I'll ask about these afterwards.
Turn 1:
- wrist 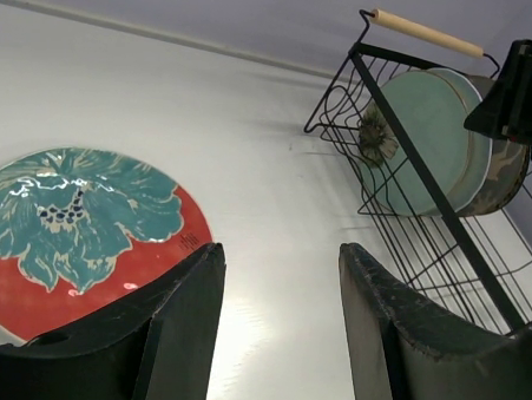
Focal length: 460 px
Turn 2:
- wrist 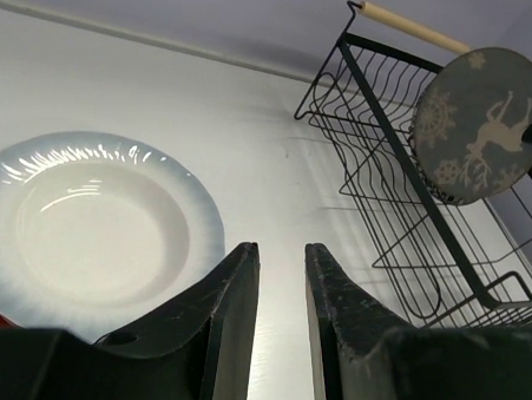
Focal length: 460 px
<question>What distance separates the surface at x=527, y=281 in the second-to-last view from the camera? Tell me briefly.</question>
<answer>About 74.2 cm.</answer>
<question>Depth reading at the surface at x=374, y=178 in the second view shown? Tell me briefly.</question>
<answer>73.7 cm, roughly.</answer>
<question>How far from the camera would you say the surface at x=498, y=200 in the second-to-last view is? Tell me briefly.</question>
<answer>Looks like 55.7 cm.</answer>
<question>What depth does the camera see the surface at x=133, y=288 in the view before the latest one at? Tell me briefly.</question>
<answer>That's 41.4 cm.</answer>
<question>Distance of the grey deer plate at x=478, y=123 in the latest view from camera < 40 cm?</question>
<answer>no</answer>
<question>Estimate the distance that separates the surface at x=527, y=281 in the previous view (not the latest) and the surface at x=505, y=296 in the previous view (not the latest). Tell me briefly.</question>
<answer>Straight line: 39.0 cm.</answer>
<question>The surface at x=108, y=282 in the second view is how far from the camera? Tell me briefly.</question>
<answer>About 41.4 cm from the camera.</answer>
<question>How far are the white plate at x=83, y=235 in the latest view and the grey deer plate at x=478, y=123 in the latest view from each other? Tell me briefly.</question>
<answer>About 46.9 cm apart.</answer>
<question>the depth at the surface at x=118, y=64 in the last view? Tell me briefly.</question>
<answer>Depth: 61.1 cm.</answer>
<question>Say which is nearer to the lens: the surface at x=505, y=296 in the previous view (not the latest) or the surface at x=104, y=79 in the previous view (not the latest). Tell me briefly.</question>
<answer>The surface at x=505, y=296 in the previous view (not the latest).</answer>
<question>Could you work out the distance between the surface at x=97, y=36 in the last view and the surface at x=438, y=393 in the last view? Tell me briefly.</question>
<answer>My estimate is 68.2 cm.</answer>
